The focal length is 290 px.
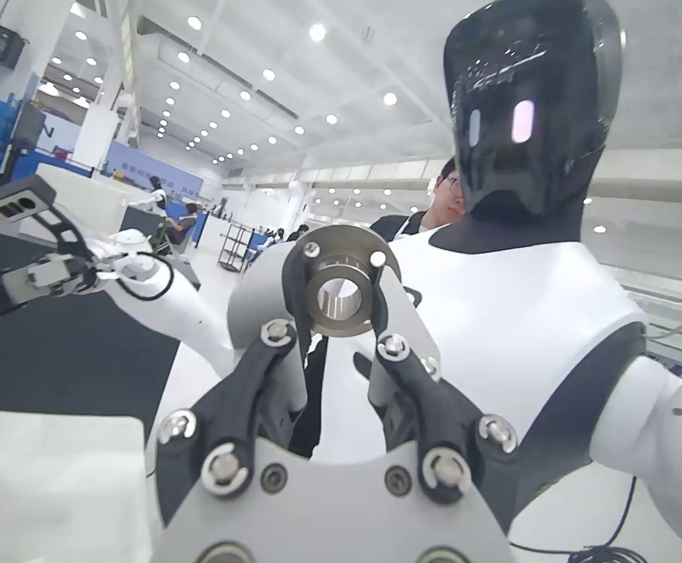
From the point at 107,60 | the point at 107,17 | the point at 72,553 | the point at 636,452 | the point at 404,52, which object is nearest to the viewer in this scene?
the point at 636,452

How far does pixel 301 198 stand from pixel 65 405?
7.039m

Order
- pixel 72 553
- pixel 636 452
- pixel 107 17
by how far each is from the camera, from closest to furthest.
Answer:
pixel 636 452 → pixel 72 553 → pixel 107 17

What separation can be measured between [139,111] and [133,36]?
1634 mm

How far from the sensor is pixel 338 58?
15.058ft

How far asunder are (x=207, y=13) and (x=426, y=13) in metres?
3.625

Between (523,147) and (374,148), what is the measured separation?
712.2 centimetres

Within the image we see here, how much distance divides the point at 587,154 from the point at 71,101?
28.559 ft

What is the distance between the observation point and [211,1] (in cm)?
417.8

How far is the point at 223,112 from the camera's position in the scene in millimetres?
7042

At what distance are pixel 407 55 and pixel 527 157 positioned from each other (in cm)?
506.9

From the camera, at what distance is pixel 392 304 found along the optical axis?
106 millimetres

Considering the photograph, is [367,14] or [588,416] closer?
[588,416]

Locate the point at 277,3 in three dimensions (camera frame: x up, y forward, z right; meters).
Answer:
(4.044, 3.926, -0.924)

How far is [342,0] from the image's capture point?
3.595 m

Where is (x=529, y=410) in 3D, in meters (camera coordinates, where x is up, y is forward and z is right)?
(-0.093, 0.208, 0.135)

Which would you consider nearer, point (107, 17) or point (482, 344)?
point (482, 344)

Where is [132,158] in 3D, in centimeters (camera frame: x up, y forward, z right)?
(270.2, 608.3, -460.2)

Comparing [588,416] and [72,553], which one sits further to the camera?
[72,553]

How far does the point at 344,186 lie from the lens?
752.9cm

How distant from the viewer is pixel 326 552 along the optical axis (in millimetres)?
50

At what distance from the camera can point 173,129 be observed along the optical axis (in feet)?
22.475

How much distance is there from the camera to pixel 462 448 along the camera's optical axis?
66mm
